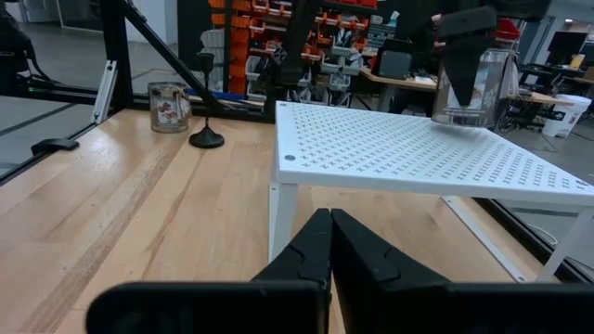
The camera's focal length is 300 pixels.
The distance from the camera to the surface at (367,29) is 232.6 centimetres.
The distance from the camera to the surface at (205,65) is 63.8 centimetres.
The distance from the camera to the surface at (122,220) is 37.6 centimetres.
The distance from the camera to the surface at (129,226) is 36.8 centimetres.
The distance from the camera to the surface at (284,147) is 29.3 centimetres.
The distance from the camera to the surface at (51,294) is 27.4 centimetres.
